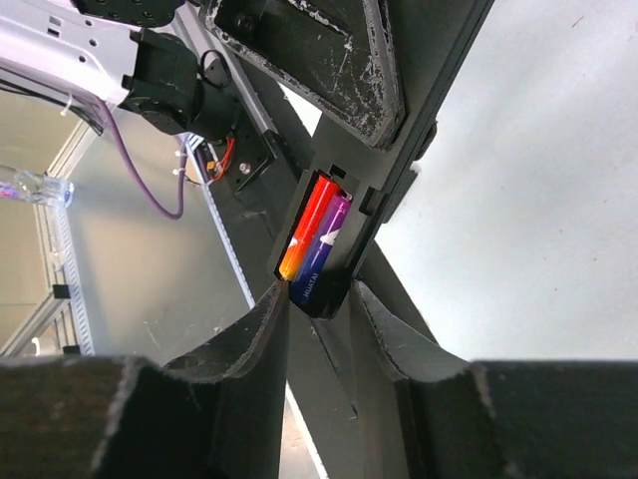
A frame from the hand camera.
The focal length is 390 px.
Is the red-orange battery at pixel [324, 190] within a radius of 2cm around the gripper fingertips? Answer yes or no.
No.

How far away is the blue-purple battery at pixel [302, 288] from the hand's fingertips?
Something like 0.008m.

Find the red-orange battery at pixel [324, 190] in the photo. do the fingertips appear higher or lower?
The fingertips are lower in the photo.

